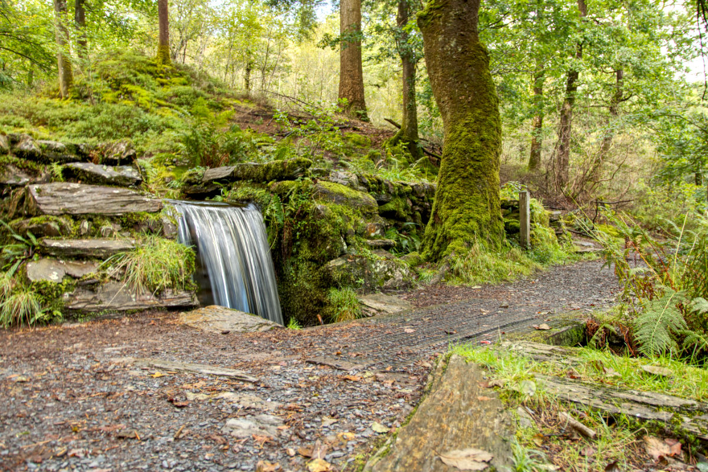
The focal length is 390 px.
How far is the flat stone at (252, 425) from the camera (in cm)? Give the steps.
Opposite edges: (223, 427), (283, 426)
Real size ≈ 26.7 cm
Size in the image = √((283 - 223)² + (427 - 426)²) = 60 px
Distance from the camera = focal length × real size / size in the image = 390 × 26.7 / 60 = 173.6 cm
